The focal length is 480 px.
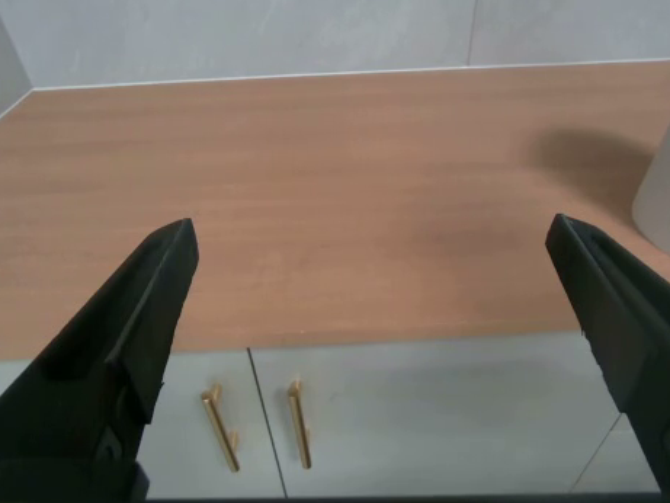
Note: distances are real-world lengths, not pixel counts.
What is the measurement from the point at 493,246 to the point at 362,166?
207mm

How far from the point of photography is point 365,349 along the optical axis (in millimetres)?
412

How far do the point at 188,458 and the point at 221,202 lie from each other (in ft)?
1.003

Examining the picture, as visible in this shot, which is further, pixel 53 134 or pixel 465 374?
pixel 53 134

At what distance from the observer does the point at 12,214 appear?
0.556 m

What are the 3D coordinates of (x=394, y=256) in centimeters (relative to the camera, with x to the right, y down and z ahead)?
(6.0, 0.5, 47.5)

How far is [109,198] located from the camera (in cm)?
57.3

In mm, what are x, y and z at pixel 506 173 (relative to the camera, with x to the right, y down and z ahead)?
(213, -96, 587)

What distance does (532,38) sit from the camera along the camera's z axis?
2.753ft

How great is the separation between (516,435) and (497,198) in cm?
28.8

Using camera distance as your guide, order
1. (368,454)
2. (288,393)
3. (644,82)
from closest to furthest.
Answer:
(288,393)
(368,454)
(644,82)

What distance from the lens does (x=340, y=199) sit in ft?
1.813

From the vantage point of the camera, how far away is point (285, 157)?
24.91 inches

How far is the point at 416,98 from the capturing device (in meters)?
0.773

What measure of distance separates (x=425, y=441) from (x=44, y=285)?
448mm

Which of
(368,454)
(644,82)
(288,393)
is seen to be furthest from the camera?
(644,82)

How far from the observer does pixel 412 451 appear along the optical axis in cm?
58.9

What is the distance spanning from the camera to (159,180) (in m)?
0.601

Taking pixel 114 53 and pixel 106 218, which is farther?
pixel 114 53

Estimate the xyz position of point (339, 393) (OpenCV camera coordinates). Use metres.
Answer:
(0.004, 0.140, 0.469)

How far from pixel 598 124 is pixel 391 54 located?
366 mm

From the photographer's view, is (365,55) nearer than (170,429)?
No

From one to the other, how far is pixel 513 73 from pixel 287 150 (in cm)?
46.8
